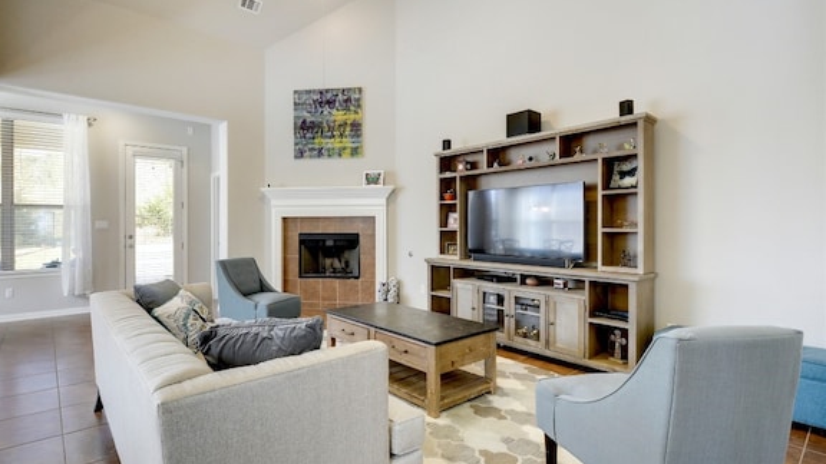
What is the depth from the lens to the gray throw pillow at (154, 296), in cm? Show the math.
Opposite edges: (139, 304), (173, 280)
True span parallel to the image plane ≈ 24.6 cm
Apparent span = sqrt((173 - 139)^2 + (304 - 280)^2) = 42 px
Focal length ≈ 420 px
Depth = focal length * true span / apparent span = 420 * 24.6 / 42 = 246.0 cm
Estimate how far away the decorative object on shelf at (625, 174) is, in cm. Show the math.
Opposite edges: (626, 158), (626, 188)
True span parallel to the image plane ≈ 25.2 cm
Apparent span = 188 - 158 = 30 px
Depth = focal length * true span / apparent span = 420 * 25.2 / 30 = 352.8 cm
